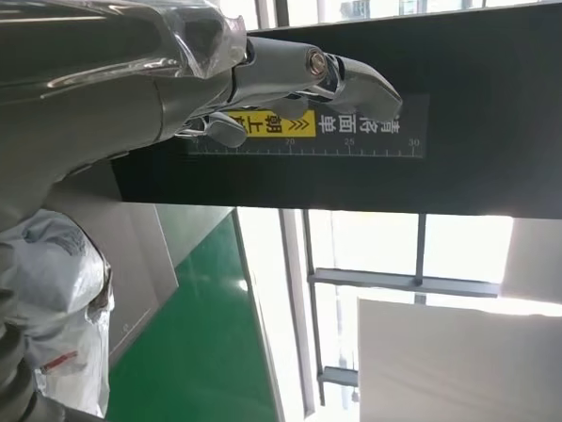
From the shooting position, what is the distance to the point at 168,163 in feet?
1.293

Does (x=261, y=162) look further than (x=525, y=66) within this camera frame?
Yes

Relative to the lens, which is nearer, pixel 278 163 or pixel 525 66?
pixel 525 66

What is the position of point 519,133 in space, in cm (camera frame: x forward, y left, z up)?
(27.8, -16.8, 5.5)

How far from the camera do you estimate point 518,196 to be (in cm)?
29.9

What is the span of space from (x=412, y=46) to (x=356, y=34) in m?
0.040

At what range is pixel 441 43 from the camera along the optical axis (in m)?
0.270

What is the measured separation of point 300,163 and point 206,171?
0.093m

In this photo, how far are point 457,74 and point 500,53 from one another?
29 millimetres

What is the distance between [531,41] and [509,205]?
0.388 ft

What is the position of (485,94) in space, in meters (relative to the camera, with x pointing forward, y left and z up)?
(0.274, -0.141, 0.080)

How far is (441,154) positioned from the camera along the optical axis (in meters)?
0.305

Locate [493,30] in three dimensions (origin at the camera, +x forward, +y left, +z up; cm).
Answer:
(25.5, -13.7, 11.6)

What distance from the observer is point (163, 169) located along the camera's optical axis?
0.400 metres

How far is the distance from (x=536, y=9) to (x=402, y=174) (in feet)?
0.454

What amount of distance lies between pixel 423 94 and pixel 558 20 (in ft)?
0.294

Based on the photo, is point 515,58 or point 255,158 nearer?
point 515,58

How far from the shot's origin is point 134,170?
41.4 cm

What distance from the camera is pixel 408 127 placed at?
11.97 inches

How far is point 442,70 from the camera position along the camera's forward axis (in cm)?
27.7

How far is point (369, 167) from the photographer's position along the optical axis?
0.330 metres
